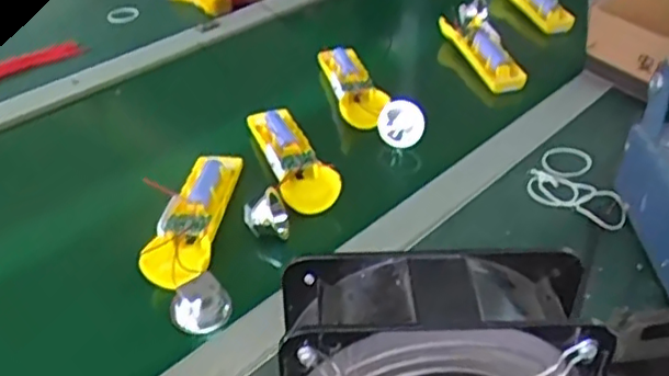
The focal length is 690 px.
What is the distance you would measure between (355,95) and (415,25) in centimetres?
52.3

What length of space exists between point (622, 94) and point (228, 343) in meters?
0.535

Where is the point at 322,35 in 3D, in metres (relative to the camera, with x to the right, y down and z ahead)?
(-0.020, -0.261, 1.175)

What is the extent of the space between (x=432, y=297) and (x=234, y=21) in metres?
0.665

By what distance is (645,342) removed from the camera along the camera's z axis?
0.428 meters

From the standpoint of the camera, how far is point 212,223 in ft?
1.868

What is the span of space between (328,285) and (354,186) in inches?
17.77

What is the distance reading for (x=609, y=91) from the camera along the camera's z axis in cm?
78.3

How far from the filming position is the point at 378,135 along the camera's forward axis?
71.8 cm

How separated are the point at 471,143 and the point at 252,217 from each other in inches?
32.16

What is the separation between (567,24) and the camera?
2.984 ft

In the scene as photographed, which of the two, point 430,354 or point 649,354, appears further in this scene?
point 649,354

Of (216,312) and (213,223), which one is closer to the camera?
(216,312)

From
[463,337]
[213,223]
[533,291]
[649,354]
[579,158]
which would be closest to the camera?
[463,337]

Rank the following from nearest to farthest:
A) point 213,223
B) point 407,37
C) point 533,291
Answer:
point 533,291, point 213,223, point 407,37

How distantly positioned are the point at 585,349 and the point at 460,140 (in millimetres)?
1048

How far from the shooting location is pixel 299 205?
61.5 cm

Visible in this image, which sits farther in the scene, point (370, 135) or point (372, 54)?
point (372, 54)

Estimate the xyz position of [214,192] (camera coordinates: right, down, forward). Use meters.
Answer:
(-0.103, 0.004, 0.589)

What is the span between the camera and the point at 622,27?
28.29 inches

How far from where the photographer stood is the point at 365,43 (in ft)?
4.111

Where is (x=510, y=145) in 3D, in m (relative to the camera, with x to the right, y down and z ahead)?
(0.254, -0.062, 0.992)

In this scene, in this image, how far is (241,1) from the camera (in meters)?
0.991
